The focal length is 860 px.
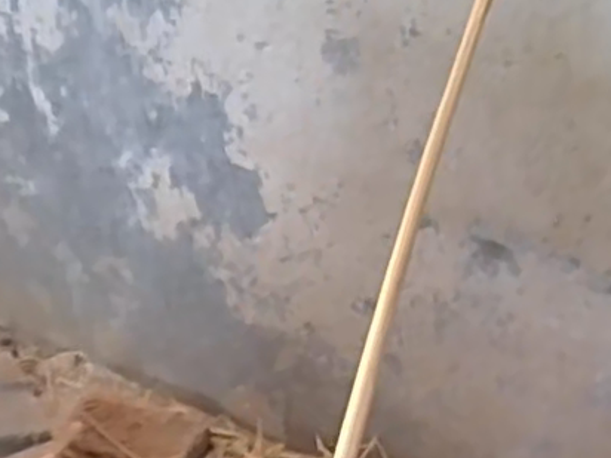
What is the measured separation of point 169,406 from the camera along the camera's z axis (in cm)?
119.3

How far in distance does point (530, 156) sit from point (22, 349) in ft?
2.796

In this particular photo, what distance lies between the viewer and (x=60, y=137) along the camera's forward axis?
116.7cm

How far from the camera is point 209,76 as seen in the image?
39.05 inches

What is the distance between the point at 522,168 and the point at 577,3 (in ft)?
0.585

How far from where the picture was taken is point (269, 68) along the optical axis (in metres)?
0.941

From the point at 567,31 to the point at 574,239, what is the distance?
0.694 feet

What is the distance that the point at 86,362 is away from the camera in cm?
132.4

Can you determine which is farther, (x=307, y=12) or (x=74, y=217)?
(x=74, y=217)

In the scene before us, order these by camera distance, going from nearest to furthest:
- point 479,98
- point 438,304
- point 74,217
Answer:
point 479,98, point 438,304, point 74,217

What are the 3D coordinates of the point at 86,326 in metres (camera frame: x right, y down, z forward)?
(-0.307, 0.137, 1.318)

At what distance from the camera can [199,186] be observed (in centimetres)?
107.3

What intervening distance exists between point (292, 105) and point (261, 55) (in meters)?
0.064

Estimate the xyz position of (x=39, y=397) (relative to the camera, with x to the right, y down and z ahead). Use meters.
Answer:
(-0.355, 0.227, 1.270)

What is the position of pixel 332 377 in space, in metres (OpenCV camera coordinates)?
(0.038, 0.187, 1.115)

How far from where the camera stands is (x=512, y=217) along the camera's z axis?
861mm

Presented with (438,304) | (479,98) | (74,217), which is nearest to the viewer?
(479,98)

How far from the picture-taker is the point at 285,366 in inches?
44.60

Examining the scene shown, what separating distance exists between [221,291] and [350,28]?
408 millimetres

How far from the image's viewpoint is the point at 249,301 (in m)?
1.095

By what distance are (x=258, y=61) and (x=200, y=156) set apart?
15.9cm

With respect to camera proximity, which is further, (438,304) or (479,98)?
(438,304)

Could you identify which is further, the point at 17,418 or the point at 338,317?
the point at 17,418
